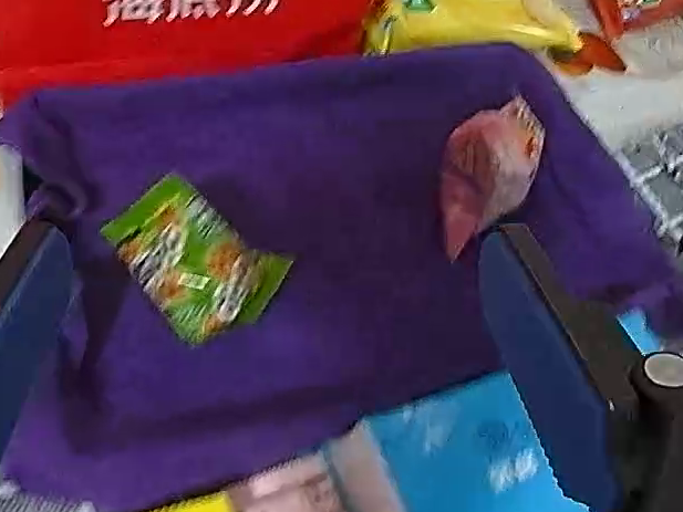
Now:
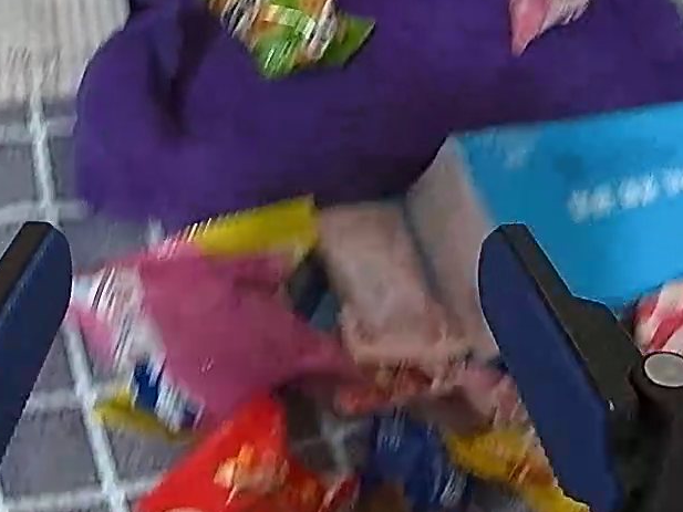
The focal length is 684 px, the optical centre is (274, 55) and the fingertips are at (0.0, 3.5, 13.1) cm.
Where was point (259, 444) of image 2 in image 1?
out of view
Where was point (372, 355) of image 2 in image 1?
out of view
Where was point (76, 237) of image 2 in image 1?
out of view
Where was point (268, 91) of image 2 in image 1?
[183, 355]
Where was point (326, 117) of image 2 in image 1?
[245, 376]
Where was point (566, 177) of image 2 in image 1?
[489, 445]
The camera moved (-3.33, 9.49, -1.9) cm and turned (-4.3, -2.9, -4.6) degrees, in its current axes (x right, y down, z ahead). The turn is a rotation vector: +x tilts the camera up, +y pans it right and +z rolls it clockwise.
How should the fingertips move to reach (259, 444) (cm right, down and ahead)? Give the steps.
Match in image 1: out of view, so can't triangulate
Depth ≈ 18.2 cm
Right of the camera ≈ -0.4 cm
Down from the camera ≈ 11.7 cm
From the fingertips = (right, down, depth) - fingertips = (-0.4, 11.7, 18.2) - (0.0, 3.5, 13.1) = (-0.4, 8.2, 5.1) cm
Between the fingers? no
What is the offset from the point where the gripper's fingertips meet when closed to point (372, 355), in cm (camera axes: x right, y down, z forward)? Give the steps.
Match in image 1: out of view, so can't triangulate
Depth ≈ 23.4 cm
Right of the camera ≈ 3.6 cm
Down from the camera ≈ 11.1 cm
From the fingertips = (right, down, depth) - fingertips = (3.6, 11.1, 23.4) - (0.0, 3.5, 13.1) = (3.6, 7.6, 10.3) cm
Between the fingers? no
